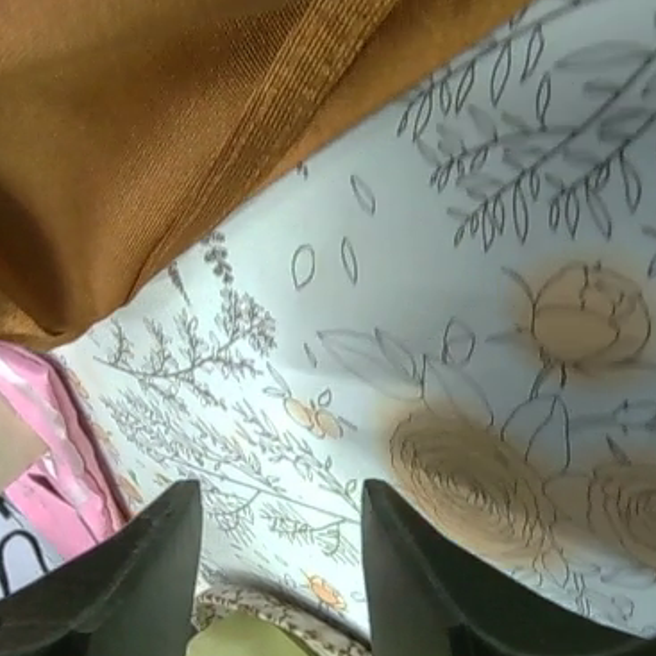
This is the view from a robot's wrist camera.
- side offset the cloth seen at (104, 109): 3.0 cm to the left
- end effector to the cloth seen at (104, 109) axial: 3.4 cm
